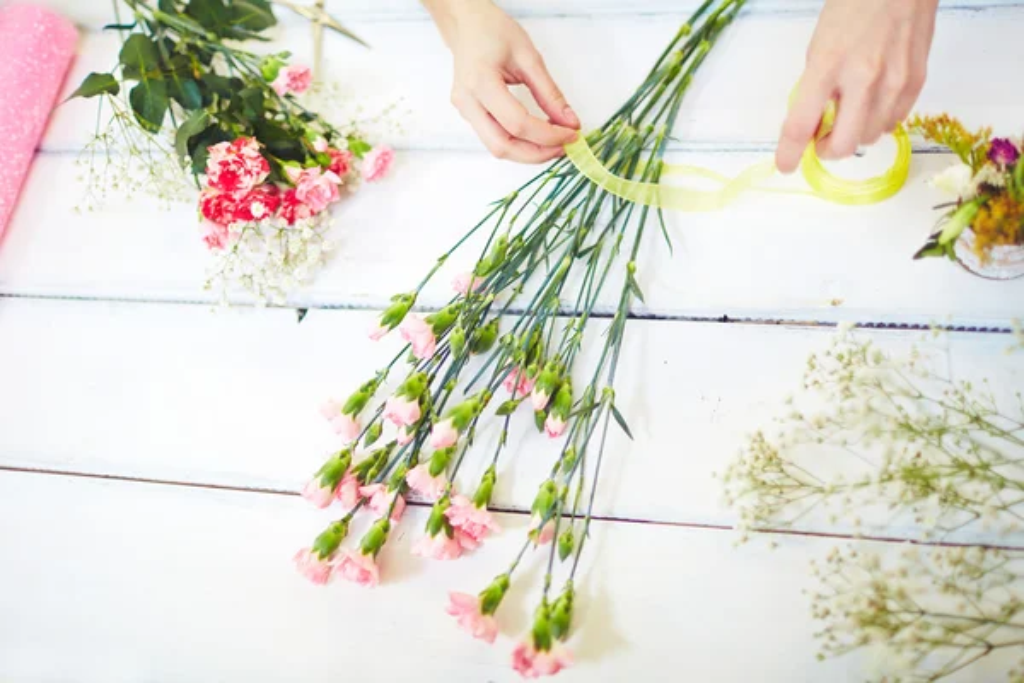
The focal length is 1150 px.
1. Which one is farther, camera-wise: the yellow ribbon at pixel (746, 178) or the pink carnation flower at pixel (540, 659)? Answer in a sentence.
Between the pink carnation flower at pixel (540, 659) and the yellow ribbon at pixel (746, 178), the one that lies farther from the camera is the yellow ribbon.
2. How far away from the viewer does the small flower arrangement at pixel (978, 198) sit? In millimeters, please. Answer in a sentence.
Looking through the camera, the small flower arrangement at pixel (978, 198) is about 835 millimetres away.
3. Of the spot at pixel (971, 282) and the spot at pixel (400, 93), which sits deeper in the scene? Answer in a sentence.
Checking the spot at pixel (971, 282) against the spot at pixel (400, 93), the farther from the camera turns out to be the spot at pixel (400, 93).
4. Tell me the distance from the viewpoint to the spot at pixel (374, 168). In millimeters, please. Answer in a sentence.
Along the camera's viewing axis, the spot at pixel (374, 168) is 1048 millimetres out.
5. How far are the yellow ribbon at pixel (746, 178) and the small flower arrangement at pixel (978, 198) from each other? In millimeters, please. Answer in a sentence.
The segment joining the yellow ribbon at pixel (746, 178) and the small flower arrangement at pixel (978, 198) has a length of 213 millimetres.
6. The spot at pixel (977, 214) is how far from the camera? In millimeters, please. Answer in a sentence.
From where the picture was taken, the spot at pixel (977, 214) is about 828 millimetres away.
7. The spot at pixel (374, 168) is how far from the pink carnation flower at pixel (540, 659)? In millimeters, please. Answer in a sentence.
As the crow flies, the pink carnation flower at pixel (540, 659) to the spot at pixel (374, 168) is 473 millimetres.
